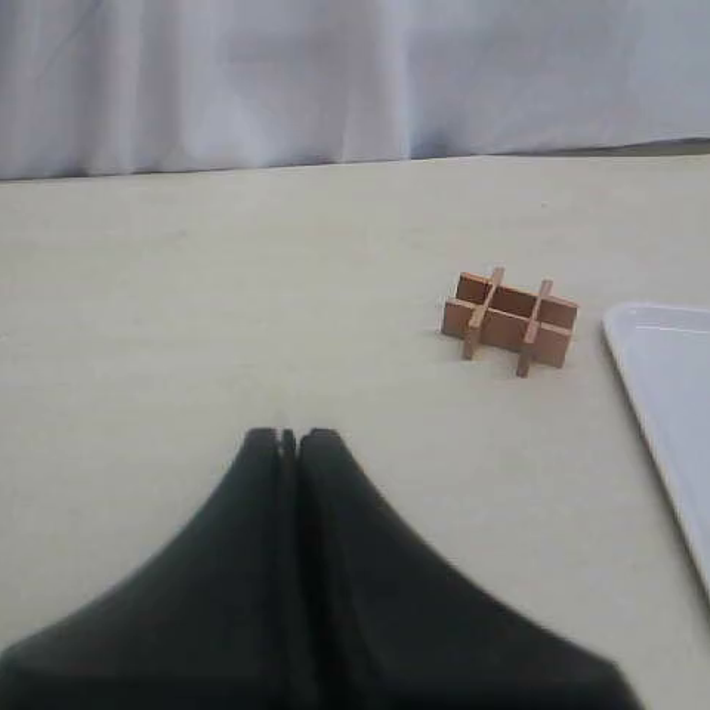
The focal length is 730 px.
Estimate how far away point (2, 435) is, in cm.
37.5
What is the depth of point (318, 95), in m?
0.625
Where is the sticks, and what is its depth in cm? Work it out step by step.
Pixel: (506, 330)
Endpoints: (446, 301), (570, 339)
Size in the image = √((570 - 446)² + (339 - 301)²) = 130 px
True size ≈ 7.6 cm
Distance from the camera = focal length · true size / size in the image = 730 · 7.6 / 130 = 42.7 cm
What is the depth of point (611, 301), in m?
0.485
